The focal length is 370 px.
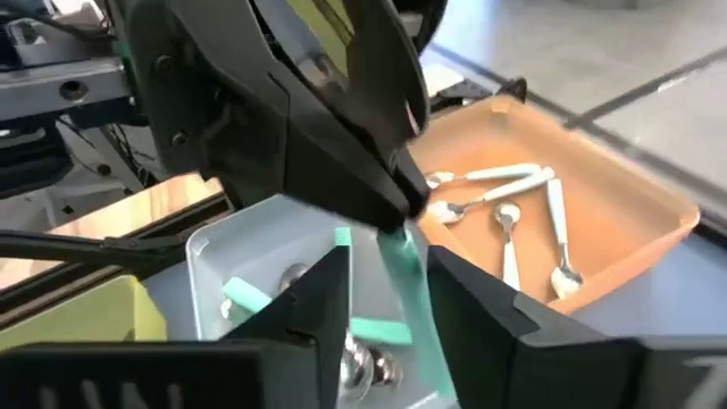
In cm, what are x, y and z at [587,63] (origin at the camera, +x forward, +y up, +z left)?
(223.9, 87.1, -138.4)

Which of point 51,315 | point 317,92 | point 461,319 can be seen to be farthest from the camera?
point 51,315

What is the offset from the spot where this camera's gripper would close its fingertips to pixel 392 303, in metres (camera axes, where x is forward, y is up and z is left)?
(0.252, -0.078, -0.019)

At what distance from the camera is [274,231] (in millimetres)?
429

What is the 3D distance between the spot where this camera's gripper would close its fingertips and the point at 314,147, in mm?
44

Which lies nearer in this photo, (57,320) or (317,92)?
(317,92)

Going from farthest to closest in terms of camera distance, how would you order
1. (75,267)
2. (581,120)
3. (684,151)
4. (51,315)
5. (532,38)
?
(532,38) > (581,120) > (684,151) > (75,267) > (51,315)

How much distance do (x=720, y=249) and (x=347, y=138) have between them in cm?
42.6

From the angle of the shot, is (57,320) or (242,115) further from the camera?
(57,320)

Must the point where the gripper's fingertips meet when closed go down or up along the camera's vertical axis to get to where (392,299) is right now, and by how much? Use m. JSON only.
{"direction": "down", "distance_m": 0.075}

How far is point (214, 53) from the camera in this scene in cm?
8.9

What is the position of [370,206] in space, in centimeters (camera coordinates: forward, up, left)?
(9.3, 0.0, -0.2)

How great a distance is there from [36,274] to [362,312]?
16.28 inches

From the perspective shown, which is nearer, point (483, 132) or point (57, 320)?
point (57, 320)

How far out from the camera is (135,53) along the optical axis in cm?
9.1

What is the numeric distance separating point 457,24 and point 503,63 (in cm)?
83.7

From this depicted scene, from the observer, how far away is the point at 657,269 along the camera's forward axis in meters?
0.341

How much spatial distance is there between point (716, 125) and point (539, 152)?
6.190 feet

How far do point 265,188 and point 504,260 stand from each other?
31.7cm

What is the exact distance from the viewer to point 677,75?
197.7cm

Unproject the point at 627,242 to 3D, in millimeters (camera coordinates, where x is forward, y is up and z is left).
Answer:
(359, -37, -261)

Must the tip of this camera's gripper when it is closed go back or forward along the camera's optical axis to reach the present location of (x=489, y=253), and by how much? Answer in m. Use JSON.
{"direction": "forward", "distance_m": 0.273}

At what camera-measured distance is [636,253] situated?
0.284 metres

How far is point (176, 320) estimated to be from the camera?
0.391 m

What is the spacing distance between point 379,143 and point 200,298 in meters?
0.300

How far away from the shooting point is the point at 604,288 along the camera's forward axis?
1.003 ft

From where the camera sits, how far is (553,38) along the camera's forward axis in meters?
2.543
